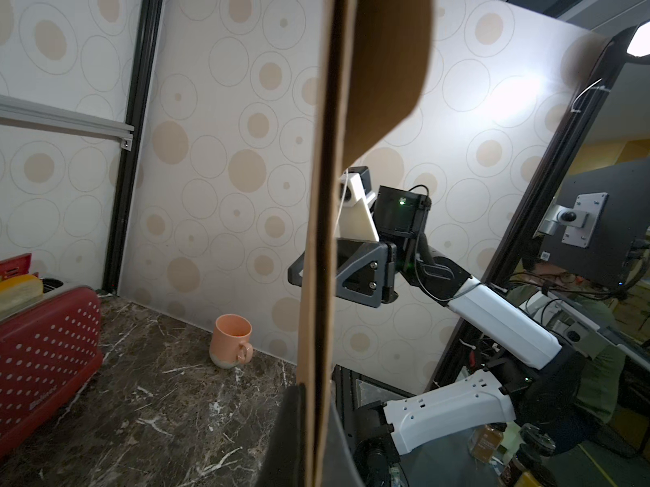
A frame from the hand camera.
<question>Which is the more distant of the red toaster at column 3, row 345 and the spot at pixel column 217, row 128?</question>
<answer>The spot at pixel column 217, row 128 is further.</answer>
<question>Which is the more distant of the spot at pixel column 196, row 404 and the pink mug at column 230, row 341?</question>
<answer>The pink mug at column 230, row 341 is further.</answer>
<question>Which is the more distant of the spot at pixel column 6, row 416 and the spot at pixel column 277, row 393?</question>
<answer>The spot at pixel column 277, row 393 is further.</answer>
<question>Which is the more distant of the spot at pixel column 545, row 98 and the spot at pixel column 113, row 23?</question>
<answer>The spot at pixel column 545, row 98 is further.</answer>
